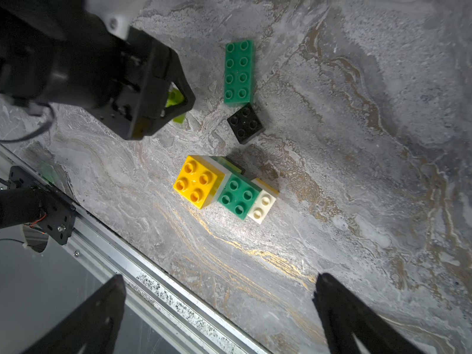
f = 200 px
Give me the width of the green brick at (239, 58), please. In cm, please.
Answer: Around 3.3 centimetres, I'd say.
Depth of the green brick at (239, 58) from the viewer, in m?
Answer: It's roughly 0.229 metres from the lens.
